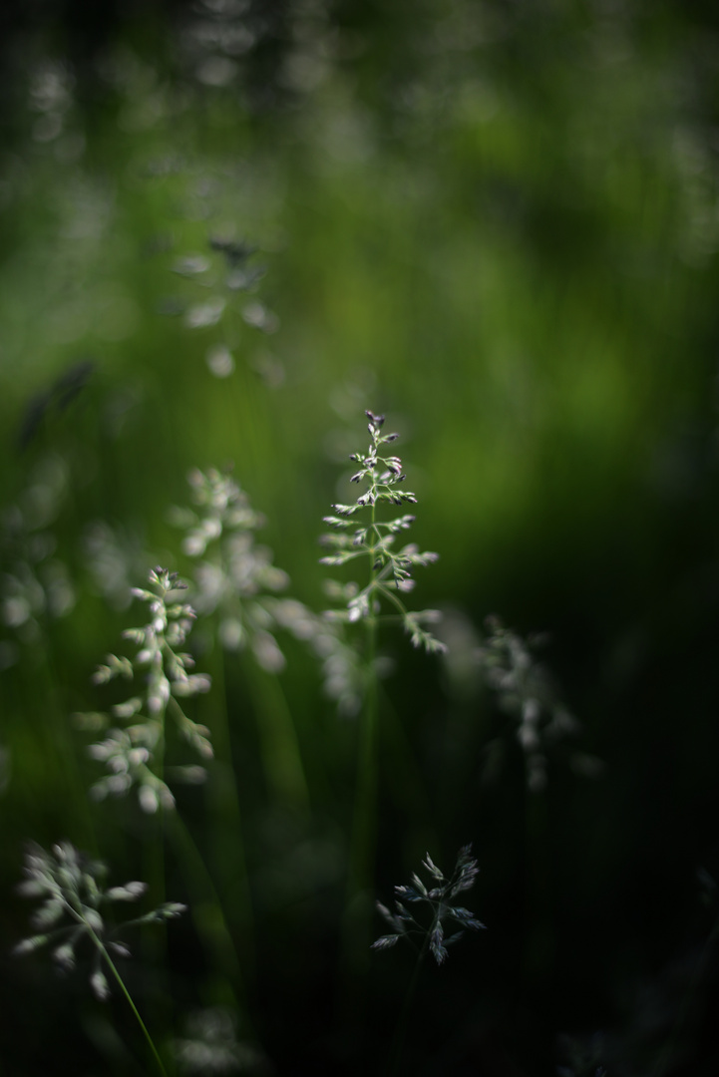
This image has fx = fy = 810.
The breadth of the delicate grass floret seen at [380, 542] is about 2.8 cm.
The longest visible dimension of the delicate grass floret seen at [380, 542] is 5.8 cm.
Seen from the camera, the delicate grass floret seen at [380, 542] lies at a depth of 19.4 cm.
